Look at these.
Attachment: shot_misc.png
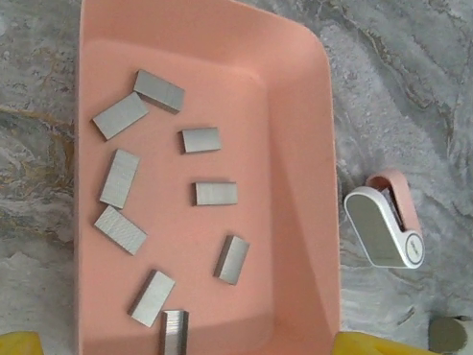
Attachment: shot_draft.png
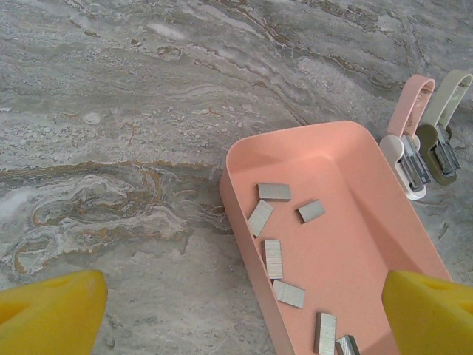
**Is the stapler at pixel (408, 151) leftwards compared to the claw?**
no

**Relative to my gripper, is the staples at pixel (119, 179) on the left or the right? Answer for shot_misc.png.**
Looks like left.

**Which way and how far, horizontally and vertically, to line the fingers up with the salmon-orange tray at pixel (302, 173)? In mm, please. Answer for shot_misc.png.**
Correction is 64 millimeters to the right and 1 millimeter up.

